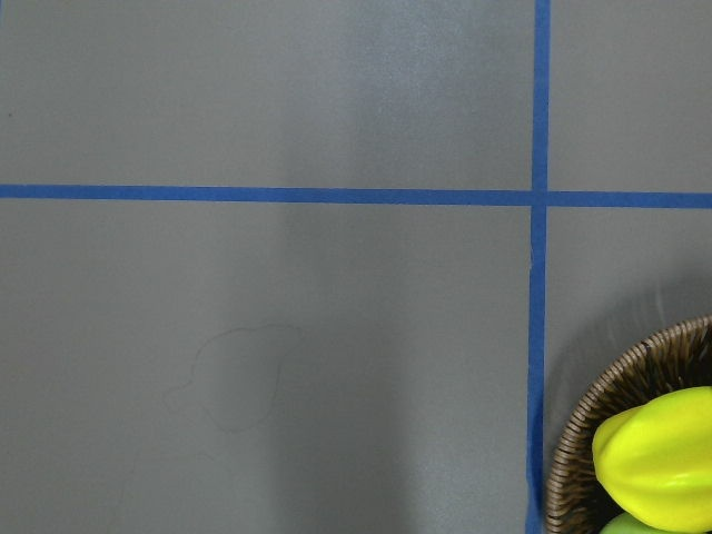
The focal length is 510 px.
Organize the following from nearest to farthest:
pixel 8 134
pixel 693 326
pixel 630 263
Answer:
pixel 693 326 → pixel 630 263 → pixel 8 134

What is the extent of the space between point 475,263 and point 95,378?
0.277 m

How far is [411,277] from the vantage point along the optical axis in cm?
34.4

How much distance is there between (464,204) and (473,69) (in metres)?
0.092

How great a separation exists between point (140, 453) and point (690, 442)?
33.7 centimetres

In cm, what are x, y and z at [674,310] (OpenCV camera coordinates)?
(20.2, 2.9, 32.5)

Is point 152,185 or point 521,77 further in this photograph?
point 152,185

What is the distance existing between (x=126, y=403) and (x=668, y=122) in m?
0.411

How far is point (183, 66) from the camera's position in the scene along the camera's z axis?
36.9 cm

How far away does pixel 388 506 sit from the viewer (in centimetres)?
33.7

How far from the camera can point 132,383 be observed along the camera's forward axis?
1.182 ft

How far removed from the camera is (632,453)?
0.862 ft

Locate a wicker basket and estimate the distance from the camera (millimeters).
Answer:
(577, 438), 290 millimeters

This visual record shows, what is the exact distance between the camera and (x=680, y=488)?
0.836 feet

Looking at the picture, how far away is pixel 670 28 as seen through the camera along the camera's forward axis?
334mm

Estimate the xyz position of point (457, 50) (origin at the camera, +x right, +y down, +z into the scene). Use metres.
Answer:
(0.069, -0.146, 0.348)

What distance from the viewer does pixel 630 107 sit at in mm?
334

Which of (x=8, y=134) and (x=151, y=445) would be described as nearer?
(x=151, y=445)
